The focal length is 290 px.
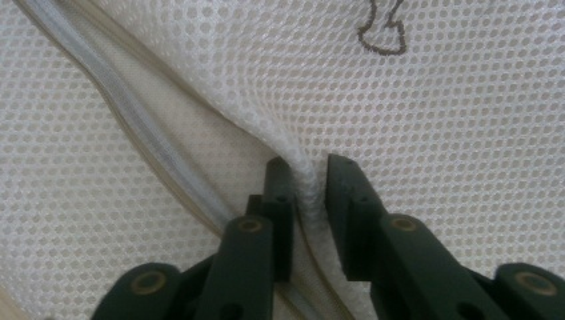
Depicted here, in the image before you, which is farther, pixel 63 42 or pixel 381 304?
pixel 63 42

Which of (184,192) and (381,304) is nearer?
(381,304)

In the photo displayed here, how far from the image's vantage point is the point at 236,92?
0.085 m

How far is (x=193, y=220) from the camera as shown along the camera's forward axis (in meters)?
0.092

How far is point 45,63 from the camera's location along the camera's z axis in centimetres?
8.9

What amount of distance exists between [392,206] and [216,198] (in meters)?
0.058

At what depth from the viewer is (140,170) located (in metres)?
0.091

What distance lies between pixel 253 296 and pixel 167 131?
0.061 m

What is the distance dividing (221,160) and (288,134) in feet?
0.076

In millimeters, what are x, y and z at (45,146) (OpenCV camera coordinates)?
(-74, -4, 90)

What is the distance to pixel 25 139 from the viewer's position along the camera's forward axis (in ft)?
0.292

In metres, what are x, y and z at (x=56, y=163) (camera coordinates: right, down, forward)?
(-0.071, 0.001, 0.091)

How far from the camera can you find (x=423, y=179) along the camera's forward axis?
0.095 metres

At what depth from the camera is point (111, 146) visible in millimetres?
91

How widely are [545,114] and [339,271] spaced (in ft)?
0.280

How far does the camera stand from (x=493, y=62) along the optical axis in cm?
9.3

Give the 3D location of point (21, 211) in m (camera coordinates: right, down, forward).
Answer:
(-0.082, 0.016, 0.090)

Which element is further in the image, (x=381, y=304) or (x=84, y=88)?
(x=84, y=88)

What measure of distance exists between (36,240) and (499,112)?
6.08 inches

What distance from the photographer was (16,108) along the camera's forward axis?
0.089 meters

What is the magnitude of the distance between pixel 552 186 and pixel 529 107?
2.8cm
